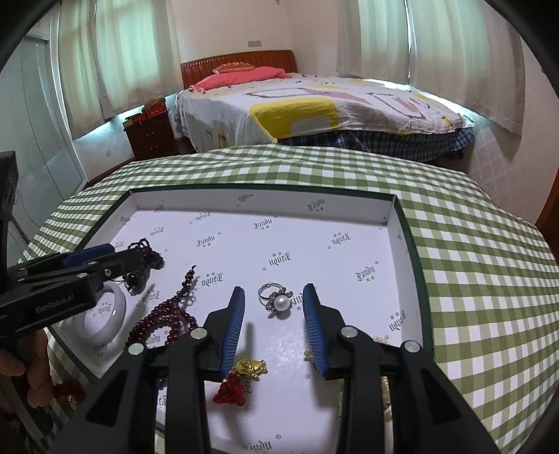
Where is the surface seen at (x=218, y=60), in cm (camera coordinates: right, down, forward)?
(-59.0, -197.8, 167.6)

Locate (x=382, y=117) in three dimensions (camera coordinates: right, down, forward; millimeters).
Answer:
(332, -368, 502)

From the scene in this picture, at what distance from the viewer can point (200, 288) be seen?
0.546 ft

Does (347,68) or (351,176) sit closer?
(351,176)

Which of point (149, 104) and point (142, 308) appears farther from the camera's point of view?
point (149, 104)

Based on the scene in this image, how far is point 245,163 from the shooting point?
0.31m

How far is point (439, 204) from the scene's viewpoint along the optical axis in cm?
21.1

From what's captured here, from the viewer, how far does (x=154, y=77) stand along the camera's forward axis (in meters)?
1.46

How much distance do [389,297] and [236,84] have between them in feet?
6.64

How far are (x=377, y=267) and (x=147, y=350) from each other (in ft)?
0.55

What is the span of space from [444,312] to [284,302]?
133mm

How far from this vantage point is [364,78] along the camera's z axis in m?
1.28

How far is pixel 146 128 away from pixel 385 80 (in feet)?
6.92

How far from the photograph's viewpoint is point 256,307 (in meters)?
0.15

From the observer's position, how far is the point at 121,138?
1.73 metres

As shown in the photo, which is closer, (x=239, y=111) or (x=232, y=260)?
(x=232, y=260)

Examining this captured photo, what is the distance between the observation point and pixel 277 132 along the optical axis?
41.8cm
